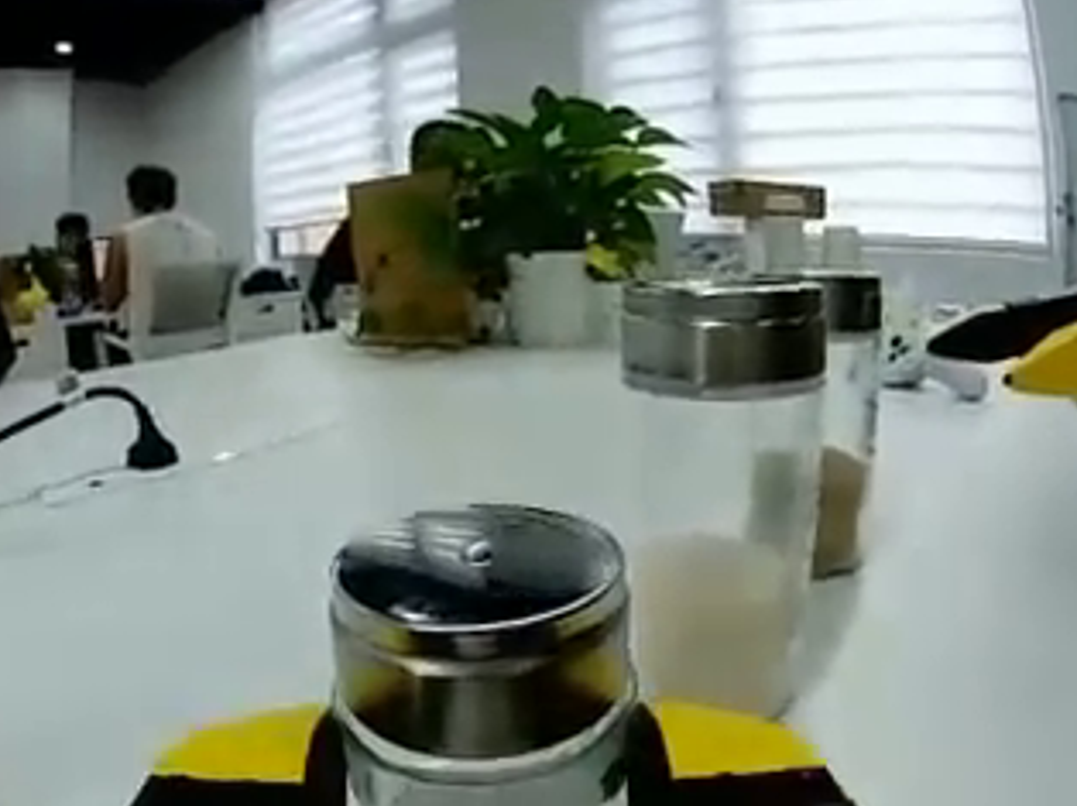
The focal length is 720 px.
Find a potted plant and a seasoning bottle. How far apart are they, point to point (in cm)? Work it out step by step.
Potted plant: pixel (557, 186), depth ≈ 89.3 cm
Seasoning bottle: pixel (725, 358), depth ≈ 15.8 cm
Difference in the image plane ≈ 25.6 cm
Depth difference = 89.3 - 15.8 = 73.5 cm
Total distance = sqrt(difference in the image plane^2 + depth difference^2) = sqrt(25.6^2 + 73.5^2) = 77.8 cm
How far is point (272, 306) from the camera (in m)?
3.054
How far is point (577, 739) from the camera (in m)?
0.091
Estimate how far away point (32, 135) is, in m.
4.055
